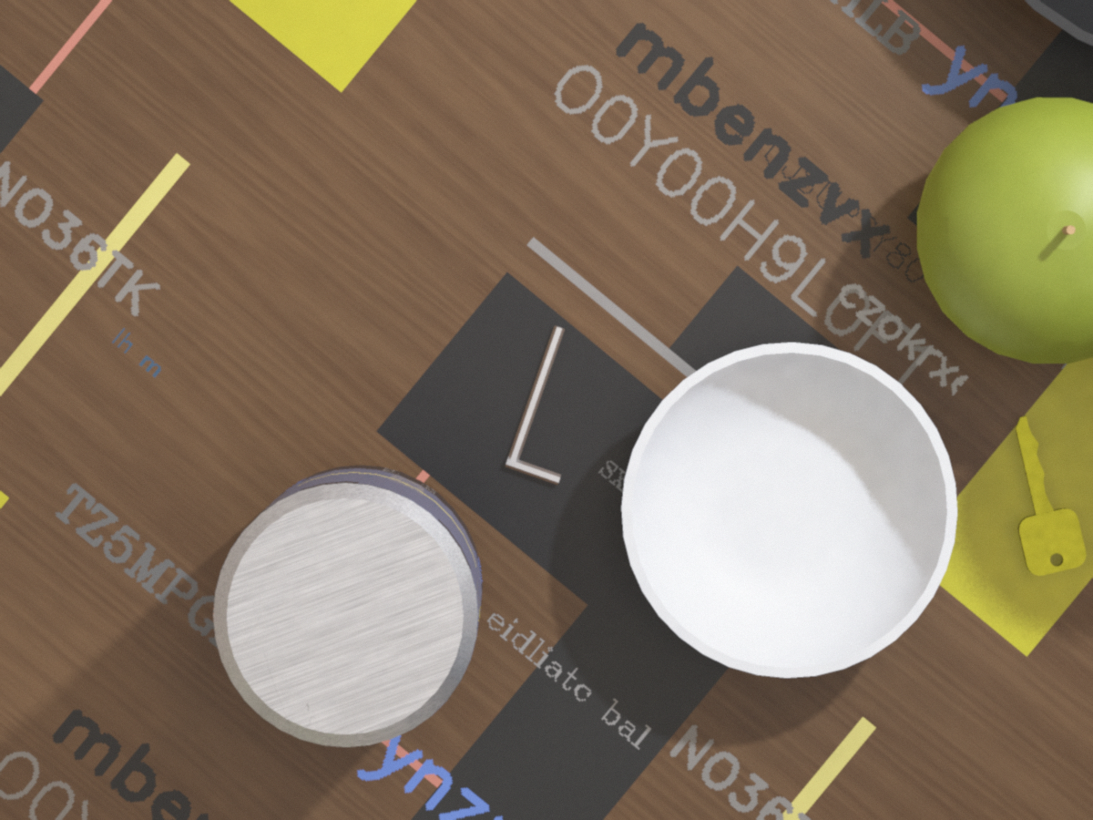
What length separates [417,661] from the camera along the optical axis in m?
1.17

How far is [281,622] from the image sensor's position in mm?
1165

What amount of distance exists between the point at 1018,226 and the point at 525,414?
0.17m

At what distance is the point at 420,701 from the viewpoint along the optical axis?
116.6 centimetres

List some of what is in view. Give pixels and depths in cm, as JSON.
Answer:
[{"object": "hex key", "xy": [531, 412], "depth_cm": 127.0}, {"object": "can", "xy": [350, 607], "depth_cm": 116.5}]

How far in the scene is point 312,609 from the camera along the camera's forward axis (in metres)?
1.17

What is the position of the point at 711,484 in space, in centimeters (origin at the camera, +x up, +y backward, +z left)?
(-2.3, -127.0, -5.0)

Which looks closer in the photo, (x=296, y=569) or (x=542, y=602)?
(x=296, y=569)

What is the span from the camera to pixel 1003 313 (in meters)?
1.21

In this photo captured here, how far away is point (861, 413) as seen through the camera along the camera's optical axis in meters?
1.26

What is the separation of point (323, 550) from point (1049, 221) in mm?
229

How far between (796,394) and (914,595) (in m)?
0.07

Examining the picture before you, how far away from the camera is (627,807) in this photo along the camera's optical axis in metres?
1.28

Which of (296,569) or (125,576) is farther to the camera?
(125,576)

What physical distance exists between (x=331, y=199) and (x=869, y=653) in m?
0.21

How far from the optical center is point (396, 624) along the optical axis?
1165 mm

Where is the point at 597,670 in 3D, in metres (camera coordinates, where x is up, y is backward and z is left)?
(-0.079, -1.276, -0.016)

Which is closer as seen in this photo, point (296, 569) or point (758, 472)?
point (296, 569)
